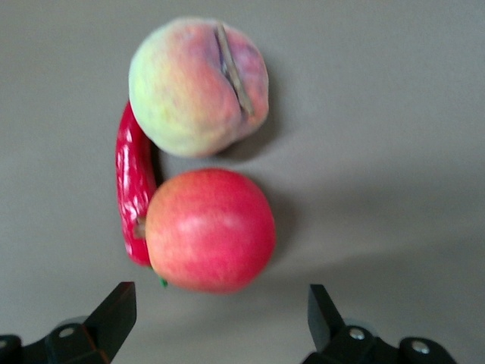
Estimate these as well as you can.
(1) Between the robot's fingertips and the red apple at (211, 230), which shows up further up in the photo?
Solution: the red apple at (211, 230)
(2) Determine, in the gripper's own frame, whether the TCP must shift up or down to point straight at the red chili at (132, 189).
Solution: up
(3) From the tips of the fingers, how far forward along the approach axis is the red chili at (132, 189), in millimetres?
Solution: 41
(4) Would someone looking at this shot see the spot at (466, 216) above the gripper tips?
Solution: yes
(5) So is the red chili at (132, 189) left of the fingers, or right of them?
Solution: left
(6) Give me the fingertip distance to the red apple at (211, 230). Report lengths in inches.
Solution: 1.6
